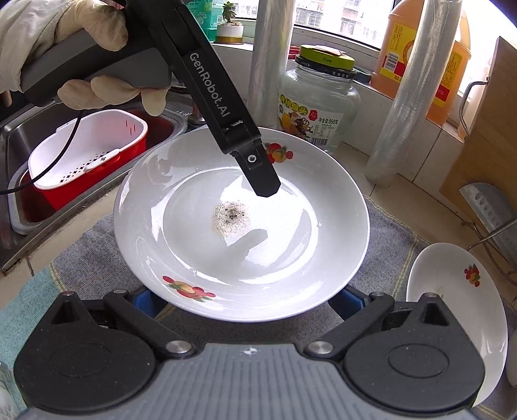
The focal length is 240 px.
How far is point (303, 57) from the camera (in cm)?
23.9
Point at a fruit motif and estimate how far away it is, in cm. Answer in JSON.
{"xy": [196, 293], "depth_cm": 12.0}
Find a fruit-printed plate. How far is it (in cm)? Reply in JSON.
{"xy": [221, 251], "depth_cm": 15.6}
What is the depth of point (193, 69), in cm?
8.9
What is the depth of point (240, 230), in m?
0.167
